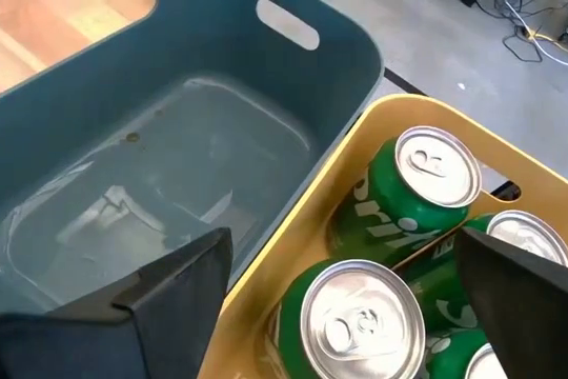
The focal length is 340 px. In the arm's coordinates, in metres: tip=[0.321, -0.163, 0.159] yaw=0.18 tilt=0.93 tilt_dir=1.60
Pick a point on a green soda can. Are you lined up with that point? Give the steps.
Green soda can: at (411, 198)
Going straight down, the gripper lands at: (319, 285)
Offset right in the image ≈ 0.056 m
Offset up in the image ≈ 0.054 m
Image right, in the arm's axes = (cos(yaw), sin(yaw)) = (cos(0.18), sin(0.18)) = (0.984, 0.179)
Image up, in the arm's axes = (-sin(yaw), cos(yaw)) = (-0.179, 0.984)
Move = offset right * image right + offset up * image up = 0.056 * (0.984, 0.179) + 0.054 * (-0.179, 0.984) = (0.045, 0.063) m
New position = tip + move = (0.321, -0.163) + (0.045, 0.063) = (0.366, -0.100) m
Length of the move = sqrt(0.045^2 + 0.063^2) = 0.077 m
Lined up (within 0.02 m)? 0.077 >= 0.02, so no
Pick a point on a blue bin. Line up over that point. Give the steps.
Blue bin: at (161, 142)
Going straight down, the gripper lands at: (319, 285)
Offset right in the image ≈ -0.118 m
Offset up in the image ≈ 0.147 m
Image right, in the arm's axes = (cos(yaw), sin(yaw)) = (cos(0.18), sin(0.18)) = (0.984, 0.179)
Image up, in the arm's axes = (-sin(yaw), cos(yaw)) = (-0.179, 0.984)
Move = offset right * image right + offset up * image up = -0.118 * (0.984, 0.179) + 0.147 * (-0.179, 0.984) = (-0.142, 0.124) m
New position = tip + move = (0.321, -0.163) + (-0.142, 0.124) = (0.179, -0.039) m
Length of the move = sqrt((-0.142)^2 + 0.124^2) = 0.189 m
Already lined up (within 0.02 m)? 0.189 >= 0.02, so no
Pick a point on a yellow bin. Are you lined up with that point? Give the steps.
Yellow bin: at (553, 199)
Going straight down, the gripper lands at: (319, 285)
Offset right in the image ≈ 0.171 m
Offset up in the image ≈ 0.075 m
Image right, in the arm's axes = (cos(yaw), sin(yaw)) = (cos(0.18), sin(0.18)) = (0.984, 0.179)
Image up, in the arm's axes = (-sin(yaw), cos(yaw)) = (-0.179, 0.984)
Move = offset right * image right + offset up * image up = 0.171 * (0.984, 0.179) + 0.075 * (-0.179, 0.984) = (0.155, 0.104) m
New position = tip + move = (0.321, -0.163) + (0.155, 0.104) = (0.476, -0.059) m
Length of the move = sqrt(0.155^2 + 0.104^2) = 0.187 m
Lined up (within 0.02 m)? 0.187 >= 0.02, so no
